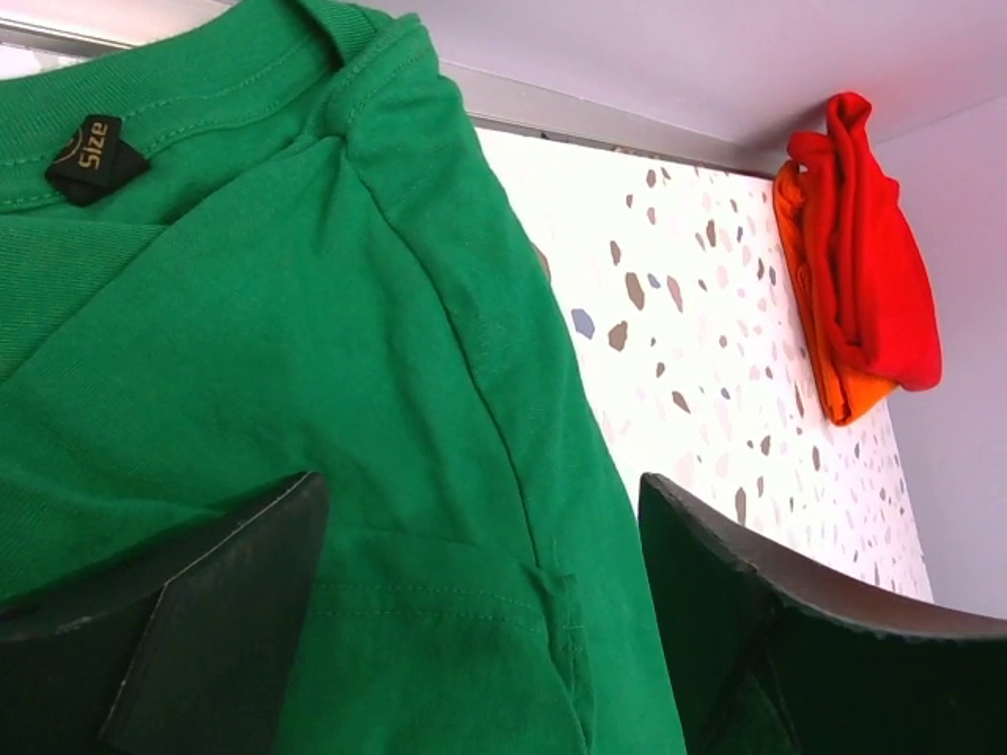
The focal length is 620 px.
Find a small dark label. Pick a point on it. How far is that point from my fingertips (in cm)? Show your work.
Where the fingertips would meet: at (479, 484), depth ≈ 14.8 cm
Small dark label: at (96, 164), depth ≈ 12.3 cm
Forward = object depth - fingertip depth = 12.3 - 14.8 = -2.5 cm
Right of the fingertips ≈ -7.7 cm
Down from the fingertips ≈ -6.9 cm
Distance = √(forward² + right² + down²) = √((-2.5)² + (-7.7)² + (-6.9)²) = 10.6 cm
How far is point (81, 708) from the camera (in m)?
0.063
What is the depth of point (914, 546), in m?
0.610
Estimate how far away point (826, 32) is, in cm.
32.6
